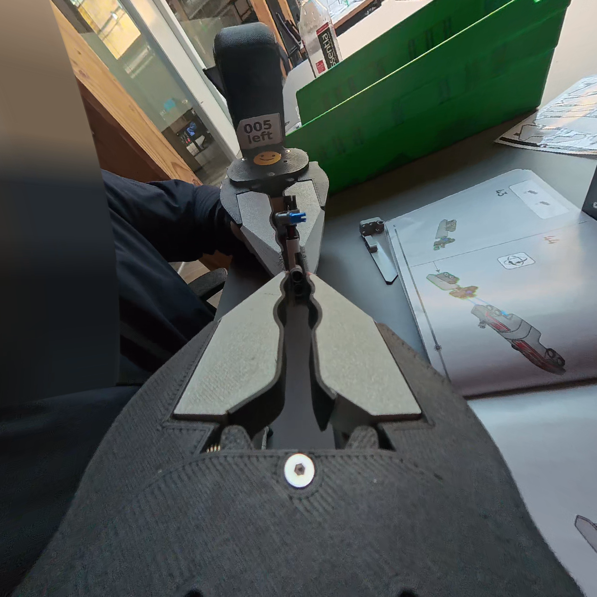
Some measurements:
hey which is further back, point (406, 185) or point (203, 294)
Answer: point (203, 294)
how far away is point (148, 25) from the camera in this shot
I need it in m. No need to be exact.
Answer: approx. 3.15 meters
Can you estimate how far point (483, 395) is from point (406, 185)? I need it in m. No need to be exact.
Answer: approx. 0.25 meters
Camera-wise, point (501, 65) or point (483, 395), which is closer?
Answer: point (483, 395)
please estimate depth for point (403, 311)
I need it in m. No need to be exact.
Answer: approx. 0.21 meters
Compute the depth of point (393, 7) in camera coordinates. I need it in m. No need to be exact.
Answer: approx. 1.06 meters
